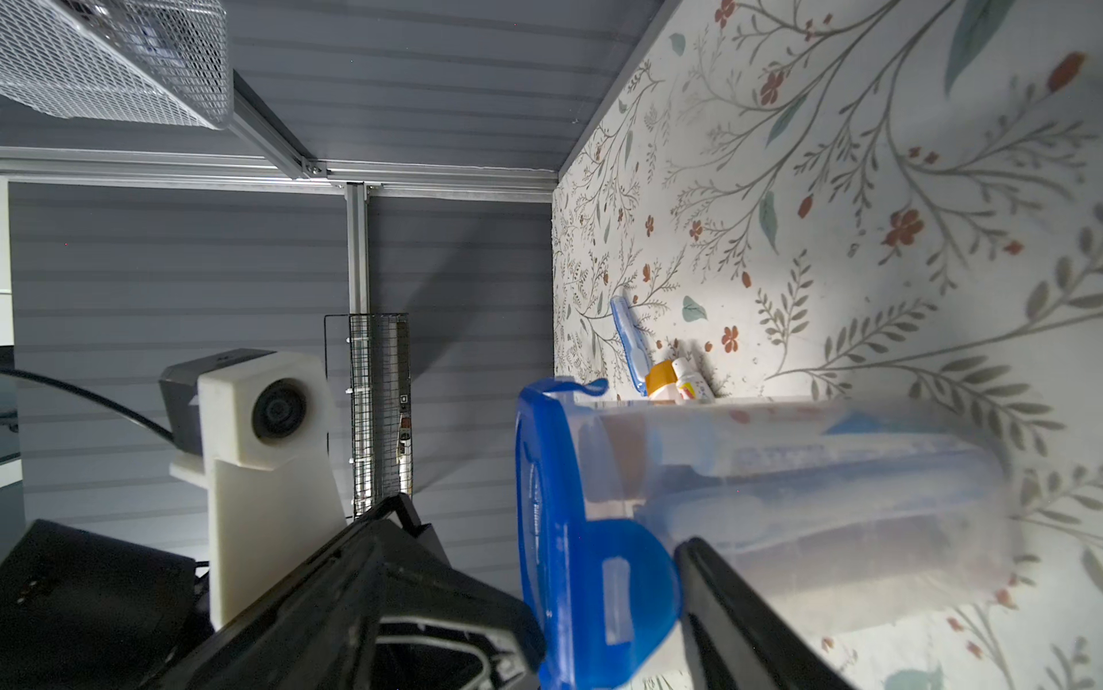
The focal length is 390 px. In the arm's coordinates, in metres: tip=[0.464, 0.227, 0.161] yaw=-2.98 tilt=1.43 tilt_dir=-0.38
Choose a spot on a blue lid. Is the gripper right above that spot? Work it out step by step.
Blue lid: at (569, 547)
Going straight down, the gripper lands at: (979, 526)
Gap right in the picture ≈ 0.013 m (as if seen from straight overhead; perspective puts the point's pixel left of the landing spot)
Gap up in the picture ≈ 0.008 m (as if seen from straight overhead; perspective puts the point's pixel below the landing spot)
Picture right, in the arm's axes = (cos(yaw), sin(yaw)) = (cos(-2.98), sin(-2.98)) = (-0.987, -0.161)
Picture up, in the arm's axes = (-sin(yaw), cos(yaw)) = (0.161, -0.987)
Move = gap right × picture right + gap up × picture up = 0.013 × (-0.987, -0.161) + 0.008 × (0.161, -0.987) = (-0.012, -0.010) m
New position = tip + move = (0.464, 0.227) + (-0.012, -0.010) = (0.452, 0.217) m
Length of the move = √((-0.012)² + (-0.010)²) = 0.016 m
Lined up (within 0.02 m)? 0.016 < 0.02, so yes
